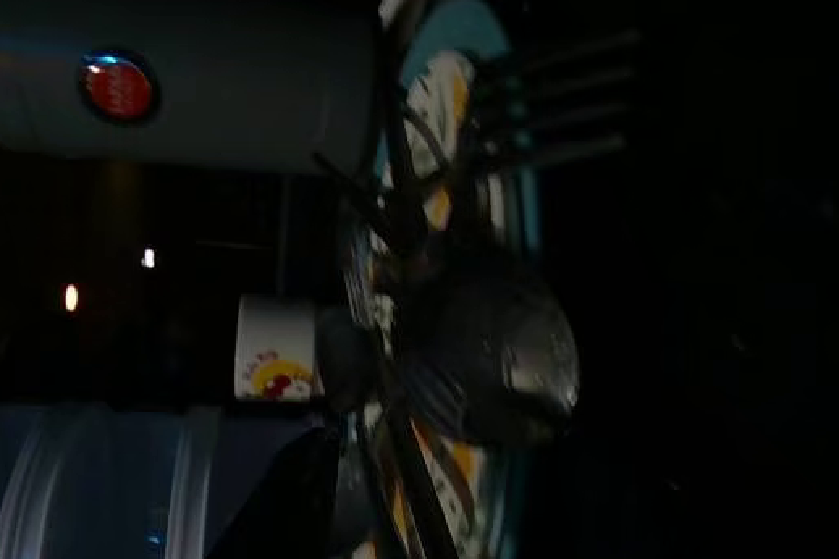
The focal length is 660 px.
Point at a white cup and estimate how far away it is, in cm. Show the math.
Position in the image: (275, 353)
Opposite edges: (276, 299), (276, 401)
Span in the image = 401 - 299 = 102 px
Real span ~ 7.9 cm
Distance from the camera = focal length * real span / span in the image = 660 * 7.9 / 102 = 51.1 cm
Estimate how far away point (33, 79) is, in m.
0.384
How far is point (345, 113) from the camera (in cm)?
43.3
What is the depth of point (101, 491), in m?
0.481
